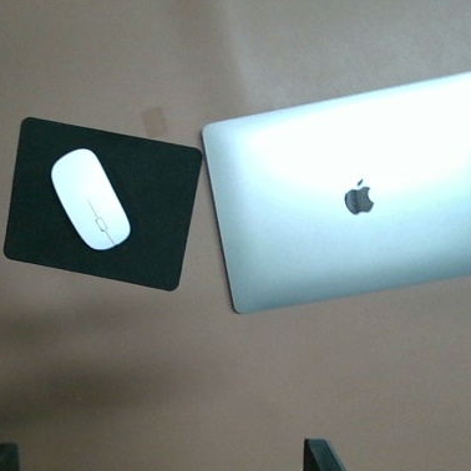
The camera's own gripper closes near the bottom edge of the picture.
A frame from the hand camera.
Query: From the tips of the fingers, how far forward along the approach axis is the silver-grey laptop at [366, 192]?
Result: 363 mm
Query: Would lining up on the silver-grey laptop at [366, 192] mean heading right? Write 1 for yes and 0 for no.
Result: 1
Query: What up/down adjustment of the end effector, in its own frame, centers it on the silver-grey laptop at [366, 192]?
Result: 113 mm up
